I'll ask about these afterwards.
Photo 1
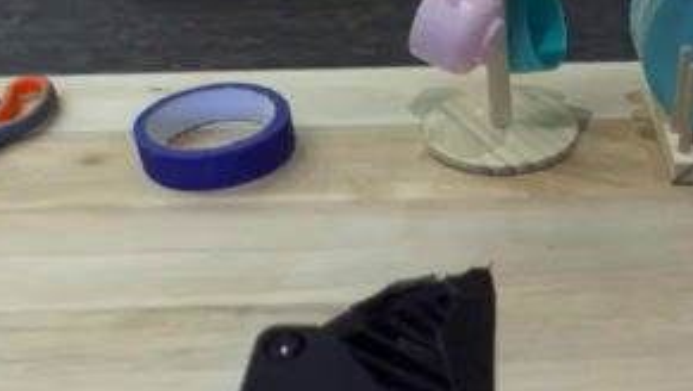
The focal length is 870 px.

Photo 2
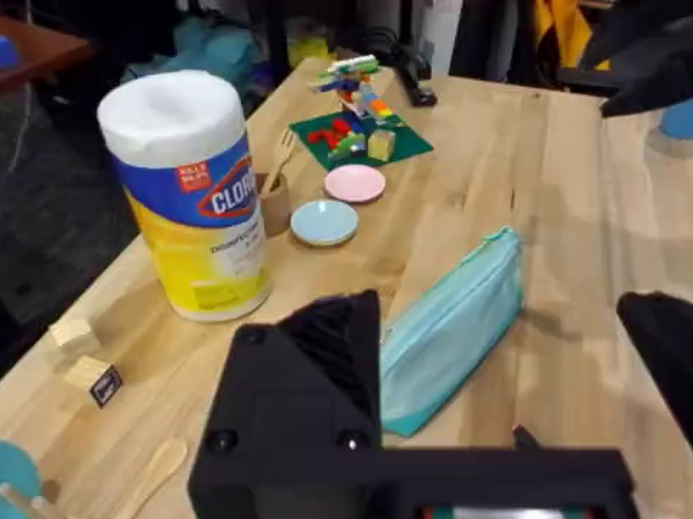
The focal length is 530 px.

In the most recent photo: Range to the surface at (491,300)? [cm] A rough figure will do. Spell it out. forty-five centimetres
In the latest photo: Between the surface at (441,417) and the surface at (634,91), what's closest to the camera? the surface at (634,91)
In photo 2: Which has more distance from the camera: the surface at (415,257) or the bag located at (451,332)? the surface at (415,257)
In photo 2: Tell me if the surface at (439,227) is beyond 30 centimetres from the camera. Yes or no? yes
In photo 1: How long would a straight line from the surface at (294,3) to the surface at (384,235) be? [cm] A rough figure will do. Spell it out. two hundred eighty centimetres
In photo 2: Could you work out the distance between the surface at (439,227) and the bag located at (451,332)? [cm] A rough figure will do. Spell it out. twenty-four centimetres
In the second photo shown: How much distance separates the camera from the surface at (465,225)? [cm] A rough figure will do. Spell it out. sixty-four centimetres
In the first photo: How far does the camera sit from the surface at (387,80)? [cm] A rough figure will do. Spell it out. sixty-six centimetres
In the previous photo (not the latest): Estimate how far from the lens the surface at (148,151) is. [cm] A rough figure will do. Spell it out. fifty-six centimetres
